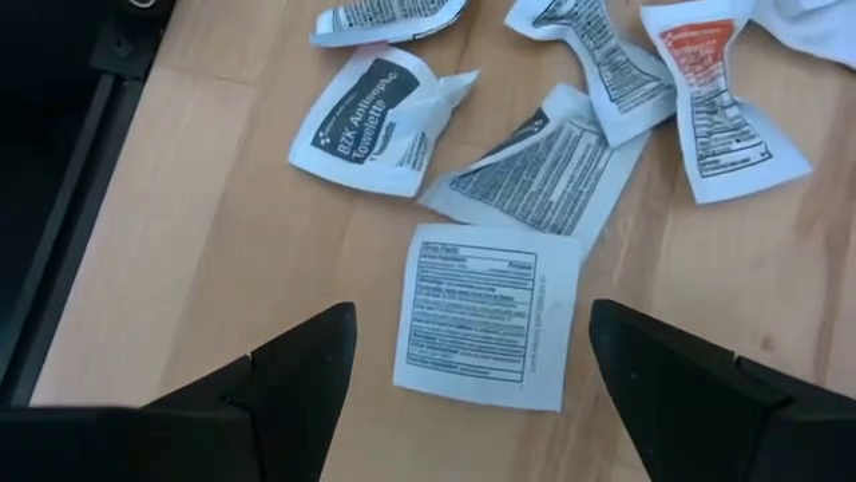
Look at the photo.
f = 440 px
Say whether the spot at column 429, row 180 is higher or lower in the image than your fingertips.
higher
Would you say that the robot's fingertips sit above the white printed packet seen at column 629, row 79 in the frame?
no
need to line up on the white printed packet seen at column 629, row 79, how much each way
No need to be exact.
right: 47 mm, up: 55 mm
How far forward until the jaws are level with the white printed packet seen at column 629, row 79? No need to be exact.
about 40 mm
